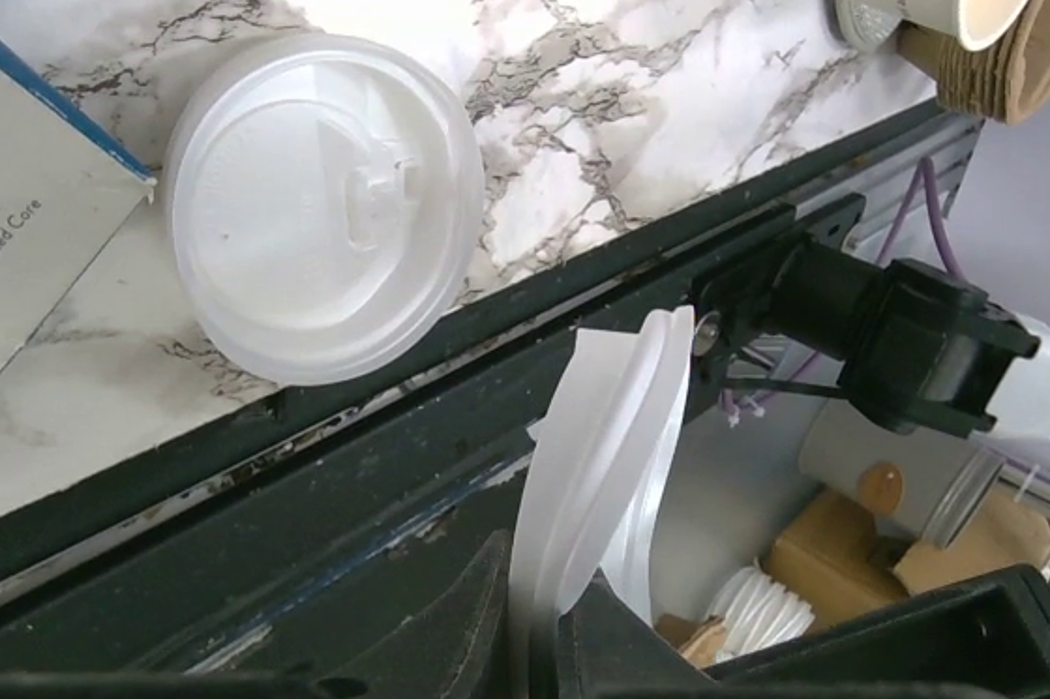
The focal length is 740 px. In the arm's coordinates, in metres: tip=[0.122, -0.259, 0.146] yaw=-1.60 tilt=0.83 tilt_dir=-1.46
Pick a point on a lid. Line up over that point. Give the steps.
Lid: pixel (323, 186)
Where the gripper would land: (254, 330)
Gap right in the image ≈ 0.035 m
Gap up in the image ≈ 0.026 m
Image right, in the arm's axes = (cos(yaw), sin(yaw)) = (cos(-1.60), sin(-1.60)) = (-0.029, -1.000)
Image up, in the arm's axes = (-sin(yaw), cos(yaw)) = (1.000, -0.029)
Move = gap right × image right + gap up × image up = 0.035 × (-0.029, -1.000) + 0.026 × (1.000, -0.029) = (0.025, -0.036) m
New position = tip + move = (0.122, -0.259) + (0.025, -0.036) = (0.147, -0.295) m
Length of the move = √(0.025² + (-0.036)²) = 0.044 m
Lined up to begin with (within 0.02 m)? 0.044 ≥ 0.02, so no
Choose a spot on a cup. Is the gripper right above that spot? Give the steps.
Cup: pixel (981, 27)
Where the gripper would land: (254, 330)
Gap right in the image ≈ 0.240 m
Gap up in the image ≈ 0.046 m
Image right, in the arm's axes = (cos(yaw), sin(yaw)) = (cos(-1.60), sin(-1.60)) = (-0.029, -1.000)
Image up, in the arm's axes = (-sin(yaw), cos(yaw)) = (1.000, -0.029)
Move = gap right × image right + gap up × image up = 0.240 × (-0.029, -1.000) + 0.046 × (1.000, -0.029) = (0.039, -0.241) m
New position = tip + move = (0.122, -0.259) + (0.039, -0.241) = (0.161, -0.500) m
Length of the move = √(0.039² + (-0.241)²) = 0.244 m
Lined up (within 0.02 m)? 0.244 ≥ 0.02, so no
